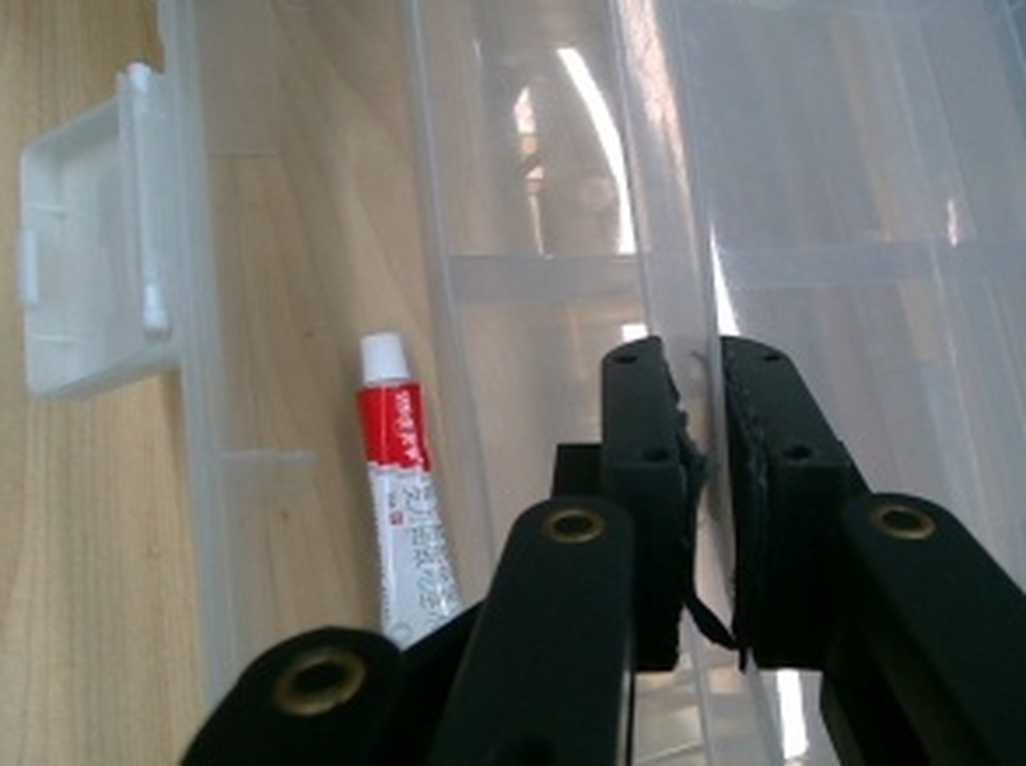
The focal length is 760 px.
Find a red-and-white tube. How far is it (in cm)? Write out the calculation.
Pixel: (418, 582)
Endpoints: (371, 492), (434, 485)
Size in pixels = √((434 - 371)² + (492 - 485)²) = 63 px
Actual size ≈ 1.9 cm
Distance = focal length × actual size / size in pixels = 760 × 1.9 / 63 = 22.9 cm
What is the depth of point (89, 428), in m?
0.231
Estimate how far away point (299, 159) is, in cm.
27.6
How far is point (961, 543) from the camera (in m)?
0.066
